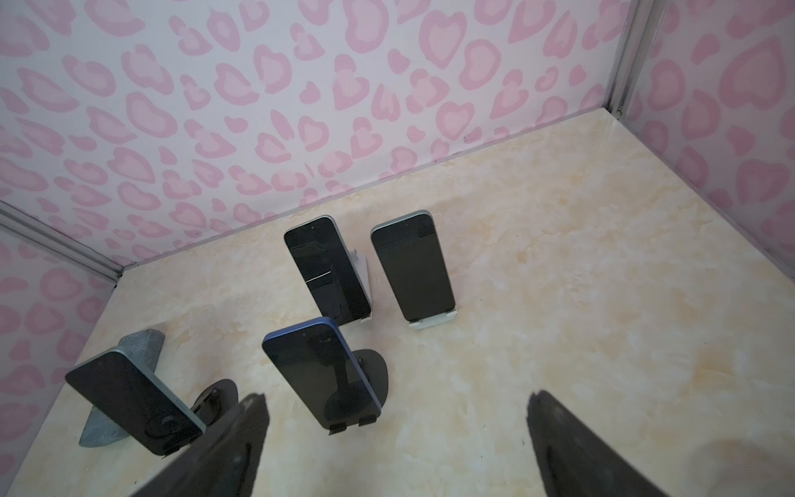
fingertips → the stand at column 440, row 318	28.9 centimeters
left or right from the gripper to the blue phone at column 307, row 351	Left
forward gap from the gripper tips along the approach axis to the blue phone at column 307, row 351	13.0 centimeters
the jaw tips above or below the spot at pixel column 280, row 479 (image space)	Above
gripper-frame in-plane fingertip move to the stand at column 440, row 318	Right 6.0 centimeters, down 15.6 centimeters
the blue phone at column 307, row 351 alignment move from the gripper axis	Left 8.2 centimeters, down 10.6 centimeters
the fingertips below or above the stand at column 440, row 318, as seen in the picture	Below
